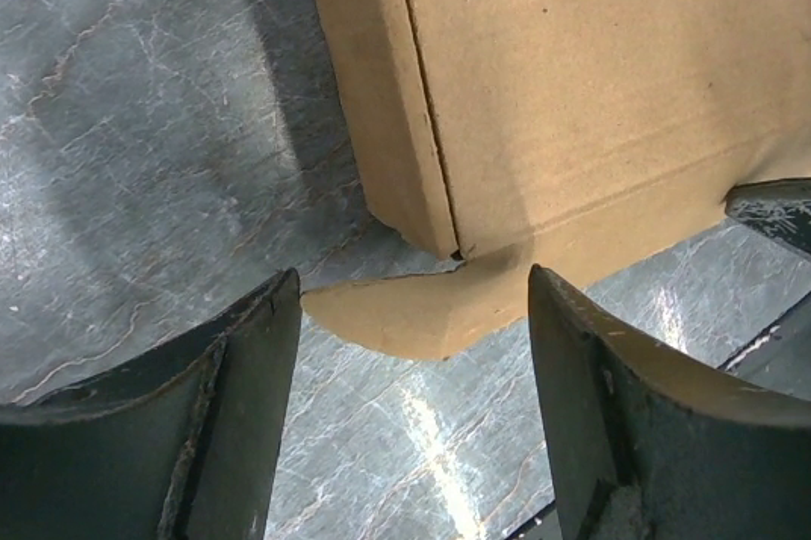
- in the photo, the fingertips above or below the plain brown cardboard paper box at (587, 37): below
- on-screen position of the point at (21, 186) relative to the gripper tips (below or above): above
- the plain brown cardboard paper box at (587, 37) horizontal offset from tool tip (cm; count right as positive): 4.3
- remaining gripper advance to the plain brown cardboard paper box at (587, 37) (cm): 4.2
